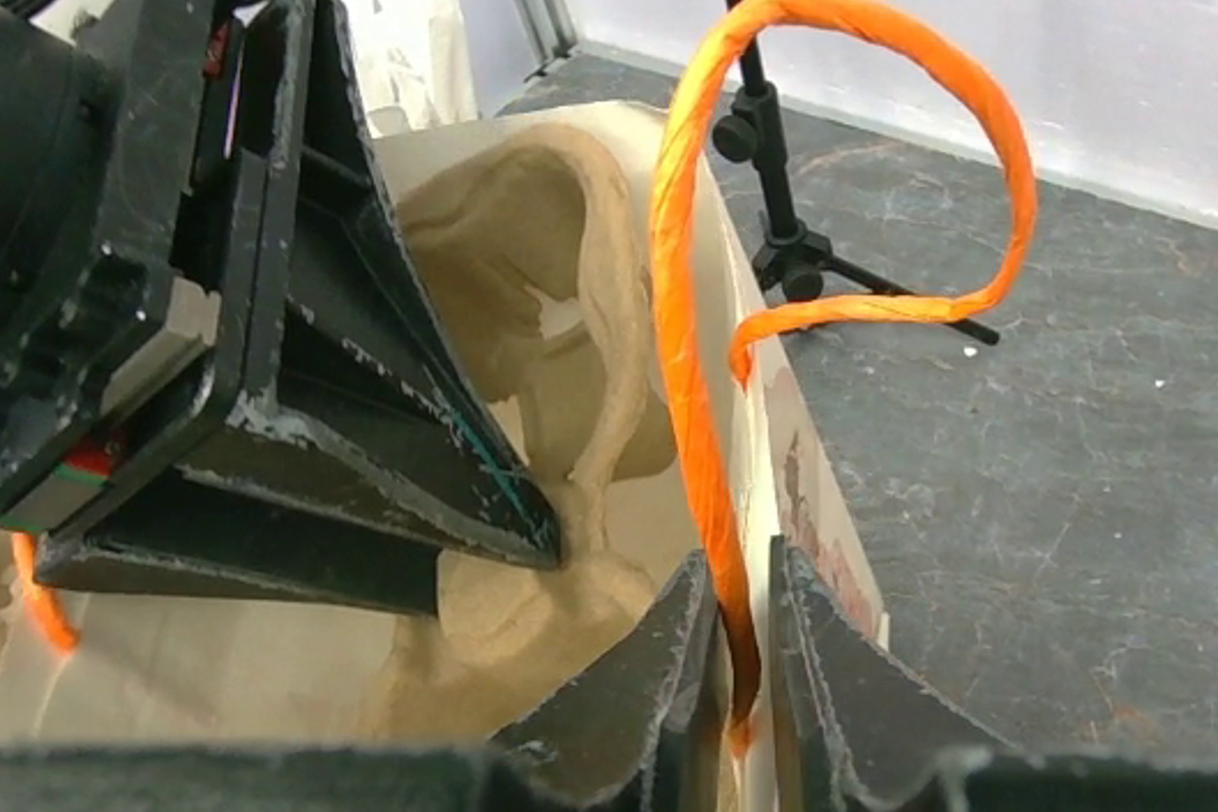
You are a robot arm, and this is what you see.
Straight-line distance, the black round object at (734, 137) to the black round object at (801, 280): 9.1 centimeters.
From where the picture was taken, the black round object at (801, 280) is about 51.8 centimeters away.
